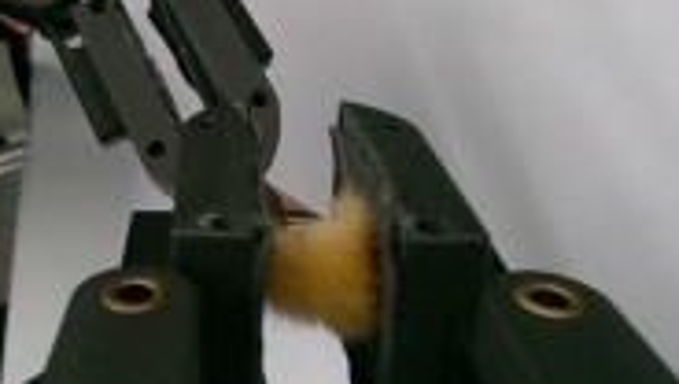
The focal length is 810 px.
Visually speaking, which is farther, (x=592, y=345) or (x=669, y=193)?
(x=669, y=193)

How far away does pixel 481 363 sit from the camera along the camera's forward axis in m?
0.074

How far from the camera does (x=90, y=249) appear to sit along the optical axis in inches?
11.98

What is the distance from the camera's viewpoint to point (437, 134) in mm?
298

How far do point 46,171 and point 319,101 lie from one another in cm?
12.3

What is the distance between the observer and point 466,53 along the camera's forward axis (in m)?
0.318

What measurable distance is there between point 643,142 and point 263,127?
0.171 metres

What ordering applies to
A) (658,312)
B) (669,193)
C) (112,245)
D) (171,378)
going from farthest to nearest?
(112,245)
(669,193)
(658,312)
(171,378)

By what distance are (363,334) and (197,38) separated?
76mm

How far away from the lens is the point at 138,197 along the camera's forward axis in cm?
31.3

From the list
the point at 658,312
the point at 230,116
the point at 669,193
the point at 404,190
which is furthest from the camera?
the point at 669,193

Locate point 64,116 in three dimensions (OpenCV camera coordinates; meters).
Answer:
(-0.126, -0.034, 0.354)

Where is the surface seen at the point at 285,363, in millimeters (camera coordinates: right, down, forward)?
(-18, 53, 257)

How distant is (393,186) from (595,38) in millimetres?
245

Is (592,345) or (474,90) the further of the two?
(474,90)

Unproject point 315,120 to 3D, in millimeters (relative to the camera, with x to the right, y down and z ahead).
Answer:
(-10, -28, 316)

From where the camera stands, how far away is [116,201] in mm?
316

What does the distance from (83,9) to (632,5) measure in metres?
0.239

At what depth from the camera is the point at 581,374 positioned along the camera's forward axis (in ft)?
0.215

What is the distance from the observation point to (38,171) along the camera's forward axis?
1.107 ft

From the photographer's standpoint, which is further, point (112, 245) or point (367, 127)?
point (112, 245)

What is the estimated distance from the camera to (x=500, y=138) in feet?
0.949
